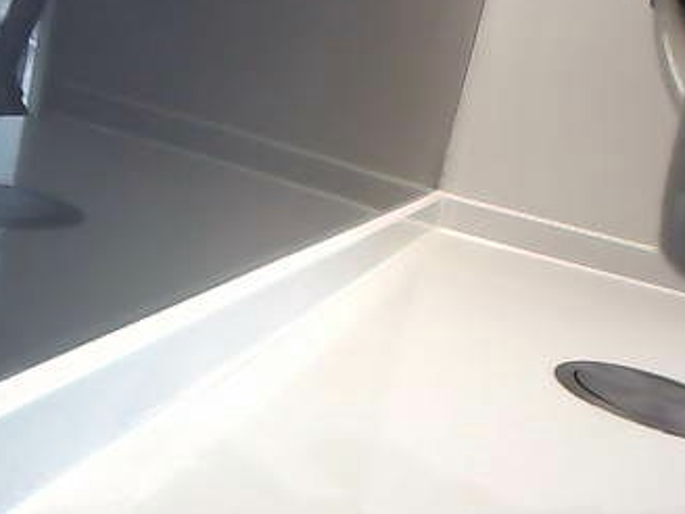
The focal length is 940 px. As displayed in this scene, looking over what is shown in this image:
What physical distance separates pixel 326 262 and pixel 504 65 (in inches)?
22.30

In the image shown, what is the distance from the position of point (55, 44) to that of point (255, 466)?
0.230m

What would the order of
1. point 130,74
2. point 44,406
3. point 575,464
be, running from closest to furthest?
point 44,406
point 130,74
point 575,464

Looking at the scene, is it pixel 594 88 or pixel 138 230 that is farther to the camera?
pixel 594 88

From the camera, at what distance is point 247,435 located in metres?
0.537

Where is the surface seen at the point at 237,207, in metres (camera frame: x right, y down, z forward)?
(-0.070, -0.032, 0.641)

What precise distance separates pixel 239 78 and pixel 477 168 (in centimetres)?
76.4

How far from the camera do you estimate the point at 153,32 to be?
48.1cm

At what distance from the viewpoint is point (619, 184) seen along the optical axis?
125.9 centimetres

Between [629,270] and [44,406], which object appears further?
[629,270]

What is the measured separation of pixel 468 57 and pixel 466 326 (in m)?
0.525

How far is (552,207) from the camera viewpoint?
1292 mm

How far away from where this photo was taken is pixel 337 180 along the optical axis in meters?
0.848

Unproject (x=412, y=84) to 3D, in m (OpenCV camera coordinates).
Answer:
(0.075, -0.184, 1.028)

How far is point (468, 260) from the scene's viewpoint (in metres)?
1.224

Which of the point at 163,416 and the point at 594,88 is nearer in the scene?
the point at 163,416

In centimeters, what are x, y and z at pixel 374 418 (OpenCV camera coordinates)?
(2.1, 10.5, 60.6)

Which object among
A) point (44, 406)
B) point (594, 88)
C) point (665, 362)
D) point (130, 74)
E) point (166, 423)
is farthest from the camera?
point (594, 88)

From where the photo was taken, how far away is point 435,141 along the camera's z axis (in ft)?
4.063

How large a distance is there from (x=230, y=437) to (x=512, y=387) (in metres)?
0.283

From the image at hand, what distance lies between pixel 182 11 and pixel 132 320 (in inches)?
6.53

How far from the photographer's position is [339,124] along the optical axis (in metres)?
0.812

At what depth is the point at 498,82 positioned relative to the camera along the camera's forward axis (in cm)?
129.0
